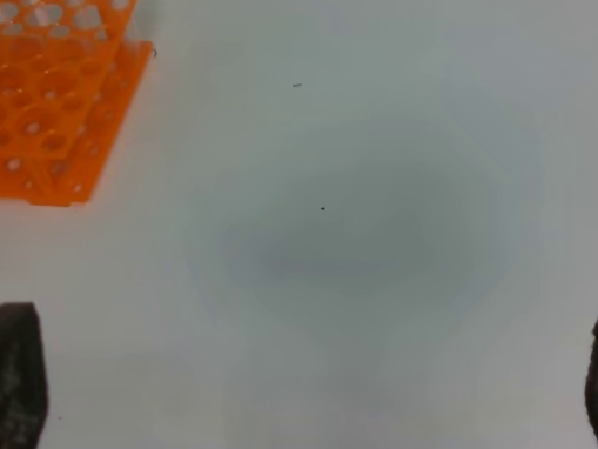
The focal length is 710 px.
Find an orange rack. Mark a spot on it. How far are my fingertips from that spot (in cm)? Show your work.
Where the fingertips would meet: pixel (317, 353), depth ≈ 12.0 cm
Orange rack: pixel (25, 101), depth ≈ 48.0 cm
Ahead = object depth - fingertip depth = 48.0 - 12.0 = 36.0 cm
Right of the fingertips ≈ -18.3 cm
Down from the fingertips ≈ -7.8 cm
Distance = √(ahead² + right² + down²) = √(36.0² + (-18.3)² + (-7.8)²) = 41.1 cm
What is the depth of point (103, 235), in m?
0.47
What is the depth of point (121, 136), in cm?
52.4
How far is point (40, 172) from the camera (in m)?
0.46
